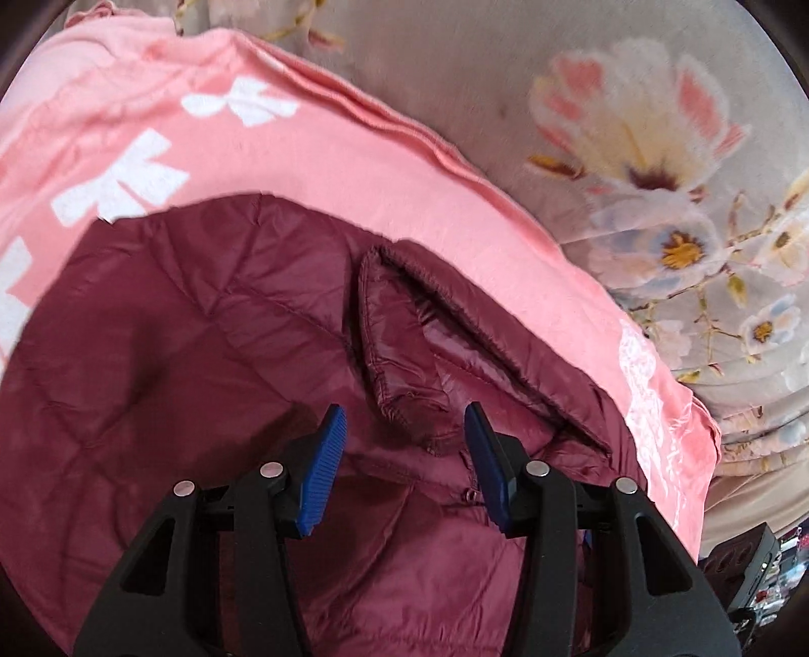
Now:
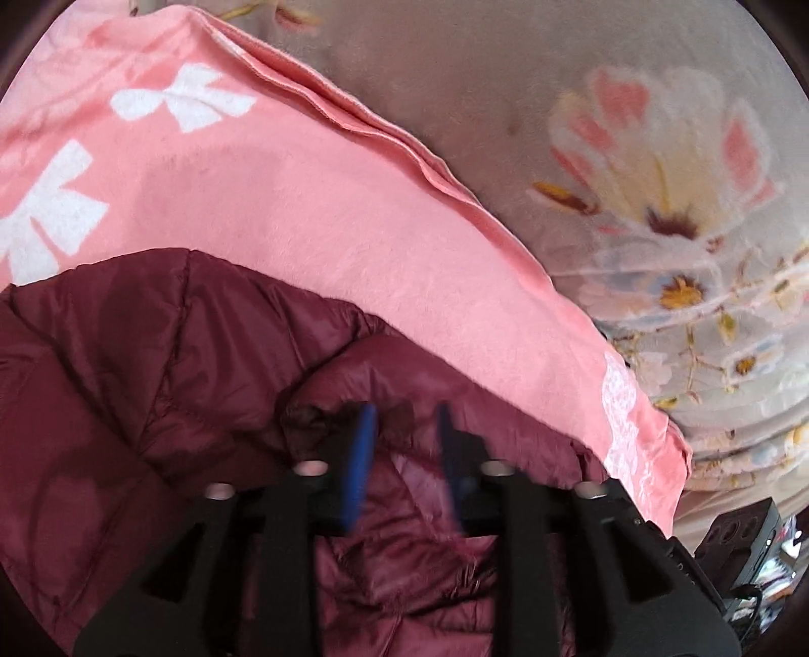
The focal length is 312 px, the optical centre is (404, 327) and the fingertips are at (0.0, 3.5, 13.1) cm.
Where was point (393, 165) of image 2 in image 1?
[413, 153]
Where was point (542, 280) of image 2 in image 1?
[552, 248]
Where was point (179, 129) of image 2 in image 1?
[242, 124]
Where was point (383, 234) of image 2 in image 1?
[406, 198]
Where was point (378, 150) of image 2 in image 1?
[401, 142]
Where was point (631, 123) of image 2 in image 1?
[594, 93]
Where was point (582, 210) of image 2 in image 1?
[571, 175]
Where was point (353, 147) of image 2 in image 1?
[380, 140]
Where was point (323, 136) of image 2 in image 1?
[355, 131]
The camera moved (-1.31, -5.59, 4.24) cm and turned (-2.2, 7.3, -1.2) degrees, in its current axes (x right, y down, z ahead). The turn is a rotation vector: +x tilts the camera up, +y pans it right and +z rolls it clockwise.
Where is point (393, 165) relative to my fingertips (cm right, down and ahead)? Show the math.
Match in image 1: (413, 153)
Lens distortion: too large to triangulate
Depth by eye ≈ 22.6 cm
Right of the camera ≈ -0.9 cm
Down from the camera ≈ -13.0 cm
From the fingertips = (right, down, depth) − fingertips = (-0.9, -13.0, 22.6) − (0.0, 3.5, 13.1) = (-0.9, -16.5, 9.5) cm
Would the fingertips close on that exact spot? no
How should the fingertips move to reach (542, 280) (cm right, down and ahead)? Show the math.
Match in image 1: (552, 248)
Lens distortion: too large to triangulate
Depth by eye ≈ 30.0 cm
Right of the camera ≈ 14.4 cm
Down from the camera ≈ -4.9 cm
From the fingertips = (right, down, depth) − fingertips = (14.4, -4.9, 30.0) − (0.0, 3.5, 13.1) = (14.4, -8.4, 16.9) cm
Would the fingertips close on that exact spot? no
